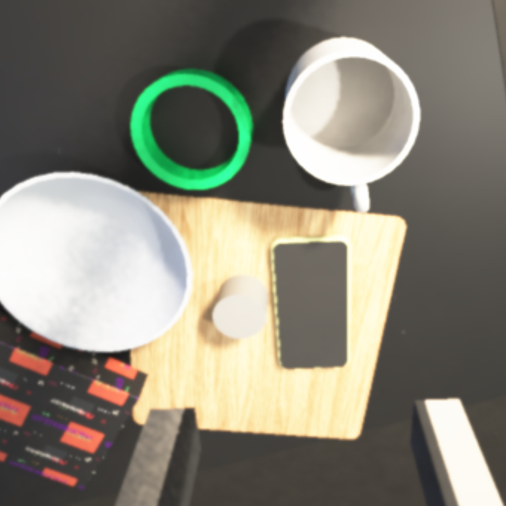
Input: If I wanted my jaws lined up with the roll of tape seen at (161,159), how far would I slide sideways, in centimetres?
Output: From here, 11.2 centimetres to the left.
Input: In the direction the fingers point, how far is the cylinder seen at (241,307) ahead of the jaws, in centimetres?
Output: Still 29.8 centimetres.
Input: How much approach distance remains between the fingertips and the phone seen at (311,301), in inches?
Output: Estimated 12.8 inches.
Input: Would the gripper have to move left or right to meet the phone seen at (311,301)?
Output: Pretty sure it's right.
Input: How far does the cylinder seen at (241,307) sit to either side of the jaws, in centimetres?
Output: Something like 5.1 centimetres to the left.
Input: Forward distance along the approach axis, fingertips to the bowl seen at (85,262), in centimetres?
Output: The bowl seen at (85,262) is 32.8 centimetres ahead.
